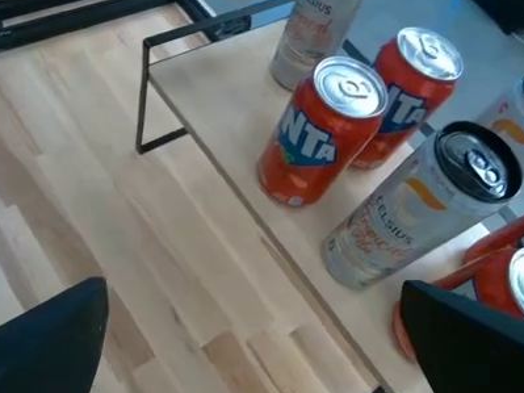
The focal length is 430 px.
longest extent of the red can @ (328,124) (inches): 5.0
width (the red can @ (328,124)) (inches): 2.4
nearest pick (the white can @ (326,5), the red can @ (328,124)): red can
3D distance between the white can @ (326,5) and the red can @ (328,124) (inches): 5.3
